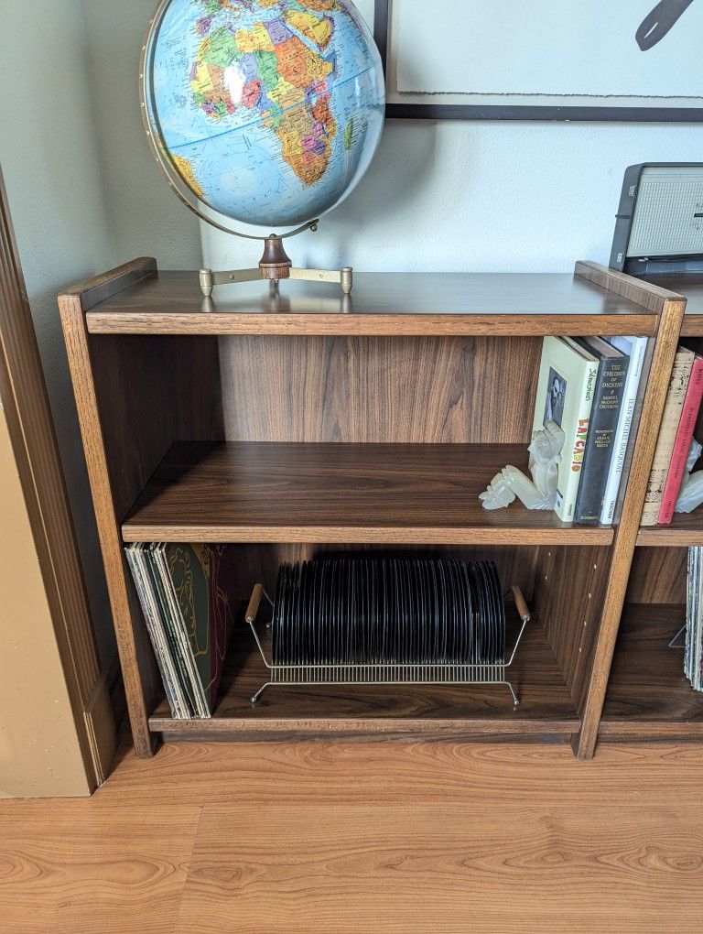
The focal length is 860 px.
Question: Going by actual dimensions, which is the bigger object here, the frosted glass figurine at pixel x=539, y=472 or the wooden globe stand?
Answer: wooden globe stand

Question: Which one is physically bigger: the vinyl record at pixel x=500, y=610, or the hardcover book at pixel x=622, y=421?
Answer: hardcover book

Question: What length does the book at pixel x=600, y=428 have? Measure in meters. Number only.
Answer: 0.25

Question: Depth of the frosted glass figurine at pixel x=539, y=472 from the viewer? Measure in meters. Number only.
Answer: 1.29

